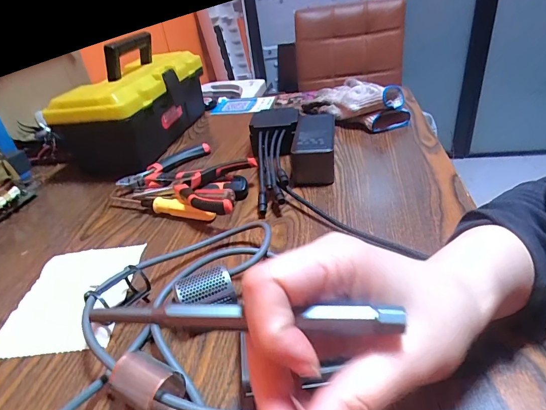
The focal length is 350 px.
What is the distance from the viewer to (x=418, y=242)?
13.57 inches

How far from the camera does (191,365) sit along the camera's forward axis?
10.48 inches

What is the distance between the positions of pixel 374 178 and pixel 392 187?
0.105 ft

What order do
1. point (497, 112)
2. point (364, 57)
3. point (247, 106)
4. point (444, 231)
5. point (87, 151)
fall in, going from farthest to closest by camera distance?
point (497, 112) > point (364, 57) > point (247, 106) > point (87, 151) > point (444, 231)

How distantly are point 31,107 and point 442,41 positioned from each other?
1.332 m

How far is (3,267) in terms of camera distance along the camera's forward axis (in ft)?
1.289

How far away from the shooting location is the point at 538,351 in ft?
0.792

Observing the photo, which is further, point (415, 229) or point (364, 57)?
point (364, 57)

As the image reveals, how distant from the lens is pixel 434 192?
1.337 feet

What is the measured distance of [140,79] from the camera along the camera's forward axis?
1.746ft

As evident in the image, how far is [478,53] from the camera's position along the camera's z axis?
1.420m

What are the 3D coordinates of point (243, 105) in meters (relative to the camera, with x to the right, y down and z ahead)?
(-0.064, -0.214, 0.756)

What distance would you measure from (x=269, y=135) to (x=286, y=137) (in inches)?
1.21

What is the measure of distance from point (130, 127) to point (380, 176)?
360 millimetres

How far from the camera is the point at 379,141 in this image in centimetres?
53.3

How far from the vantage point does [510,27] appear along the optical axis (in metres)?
1.371

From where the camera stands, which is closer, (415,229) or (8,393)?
(8,393)

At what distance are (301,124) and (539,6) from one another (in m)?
1.415

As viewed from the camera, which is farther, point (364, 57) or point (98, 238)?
point (364, 57)

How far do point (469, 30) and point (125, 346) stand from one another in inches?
61.65

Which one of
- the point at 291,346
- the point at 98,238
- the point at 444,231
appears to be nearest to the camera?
the point at 291,346

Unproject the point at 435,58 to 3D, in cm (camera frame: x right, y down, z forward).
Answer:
(60.9, -55.1, 132.9)

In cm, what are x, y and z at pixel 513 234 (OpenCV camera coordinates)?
(14.9, 1.8, 22.0)
